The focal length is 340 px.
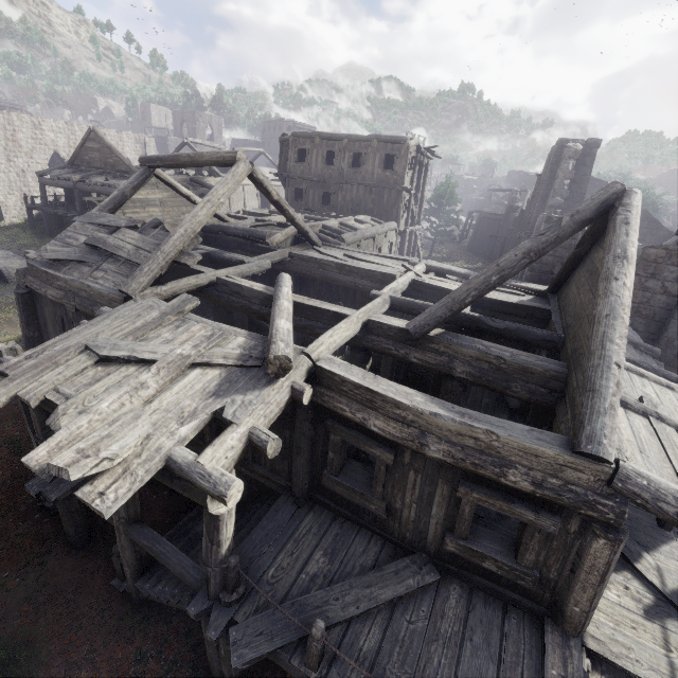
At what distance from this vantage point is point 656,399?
645cm

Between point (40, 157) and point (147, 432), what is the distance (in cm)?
4253

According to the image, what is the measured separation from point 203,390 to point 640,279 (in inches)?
574

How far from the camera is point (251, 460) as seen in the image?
24.6 feet

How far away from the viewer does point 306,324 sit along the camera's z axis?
8.58 metres

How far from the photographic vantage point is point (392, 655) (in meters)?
4.86

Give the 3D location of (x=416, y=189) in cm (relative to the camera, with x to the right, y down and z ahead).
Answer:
(618, -1190, 2691)

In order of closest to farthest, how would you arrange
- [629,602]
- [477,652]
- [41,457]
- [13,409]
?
1. [41,457]
2. [477,652]
3. [629,602]
4. [13,409]

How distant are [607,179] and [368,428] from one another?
245 ft

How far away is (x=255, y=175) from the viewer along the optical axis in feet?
33.6

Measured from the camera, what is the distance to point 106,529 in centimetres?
860

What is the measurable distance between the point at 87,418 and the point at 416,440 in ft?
15.6

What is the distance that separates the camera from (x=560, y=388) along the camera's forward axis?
6434mm

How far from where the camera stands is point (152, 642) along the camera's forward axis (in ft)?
22.1

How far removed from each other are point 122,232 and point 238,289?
142 inches

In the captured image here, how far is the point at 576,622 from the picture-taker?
16.3 ft

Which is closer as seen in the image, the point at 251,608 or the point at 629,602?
the point at 251,608

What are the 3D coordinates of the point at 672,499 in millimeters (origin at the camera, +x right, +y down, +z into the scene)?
(3950, 1903, 4020)

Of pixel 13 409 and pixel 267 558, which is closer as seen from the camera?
pixel 267 558

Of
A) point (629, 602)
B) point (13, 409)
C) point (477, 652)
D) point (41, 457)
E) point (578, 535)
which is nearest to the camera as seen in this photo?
point (41, 457)

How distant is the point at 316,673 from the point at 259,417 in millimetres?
3529

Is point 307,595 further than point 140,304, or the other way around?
point 140,304

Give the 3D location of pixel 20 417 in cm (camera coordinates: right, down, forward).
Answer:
(-1099, 272, 1170)
